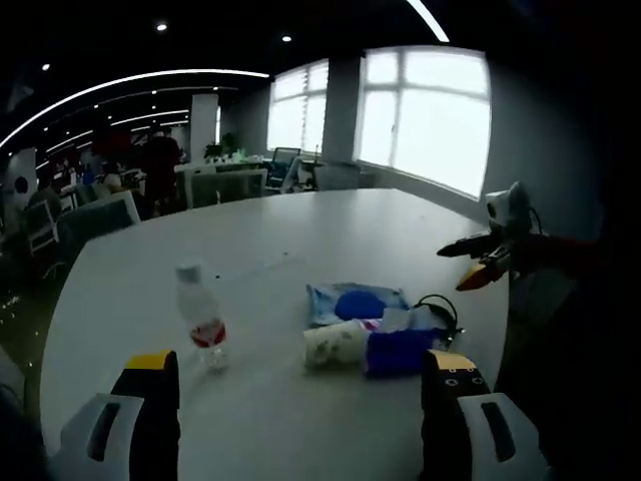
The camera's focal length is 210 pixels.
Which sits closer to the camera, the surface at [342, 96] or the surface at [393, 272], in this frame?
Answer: the surface at [393, 272]
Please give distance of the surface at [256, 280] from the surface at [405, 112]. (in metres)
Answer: 2.81 m
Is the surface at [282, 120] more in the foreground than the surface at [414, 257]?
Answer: no
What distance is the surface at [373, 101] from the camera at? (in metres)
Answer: 2.41 m
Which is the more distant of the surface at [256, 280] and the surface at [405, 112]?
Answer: the surface at [405, 112]
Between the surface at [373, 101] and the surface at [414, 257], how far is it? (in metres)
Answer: 2.92 m
